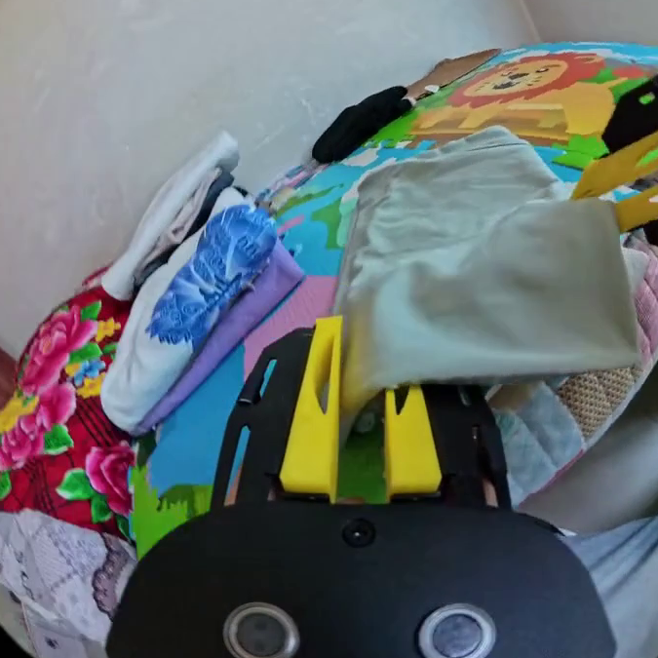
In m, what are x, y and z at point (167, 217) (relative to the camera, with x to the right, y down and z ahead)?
(-0.427, -0.277, 0.615)

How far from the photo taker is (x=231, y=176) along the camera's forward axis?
662mm

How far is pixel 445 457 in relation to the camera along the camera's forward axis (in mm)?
64

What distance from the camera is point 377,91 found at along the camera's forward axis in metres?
0.949

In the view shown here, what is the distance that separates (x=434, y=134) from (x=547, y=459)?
60.5cm

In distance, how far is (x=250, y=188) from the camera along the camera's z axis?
1.048 metres

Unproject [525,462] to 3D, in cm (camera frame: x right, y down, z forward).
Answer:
(15.3, 11.0, 16.8)

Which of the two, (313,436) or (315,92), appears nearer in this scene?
(313,436)

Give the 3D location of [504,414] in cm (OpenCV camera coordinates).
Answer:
(13.0, 6.7, 17.4)

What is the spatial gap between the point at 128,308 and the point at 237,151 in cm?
54.6

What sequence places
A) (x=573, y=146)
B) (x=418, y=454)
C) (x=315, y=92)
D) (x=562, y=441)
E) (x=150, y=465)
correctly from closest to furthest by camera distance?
1. (x=418, y=454)
2. (x=562, y=441)
3. (x=573, y=146)
4. (x=150, y=465)
5. (x=315, y=92)

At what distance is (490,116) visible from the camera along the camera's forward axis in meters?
0.364

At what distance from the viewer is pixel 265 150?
98.0 cm

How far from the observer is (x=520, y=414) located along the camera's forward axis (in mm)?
171

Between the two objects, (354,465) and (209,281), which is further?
(209,281)

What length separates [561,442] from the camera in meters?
0.158

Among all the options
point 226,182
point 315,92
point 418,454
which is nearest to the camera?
point 418,454

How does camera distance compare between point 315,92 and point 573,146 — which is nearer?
point 573,146

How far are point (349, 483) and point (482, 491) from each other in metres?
0.172

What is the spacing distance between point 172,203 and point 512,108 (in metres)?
0.806

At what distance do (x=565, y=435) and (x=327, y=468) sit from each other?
8.45 inches

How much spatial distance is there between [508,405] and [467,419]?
0.141 meters

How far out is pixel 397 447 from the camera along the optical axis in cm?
6.8
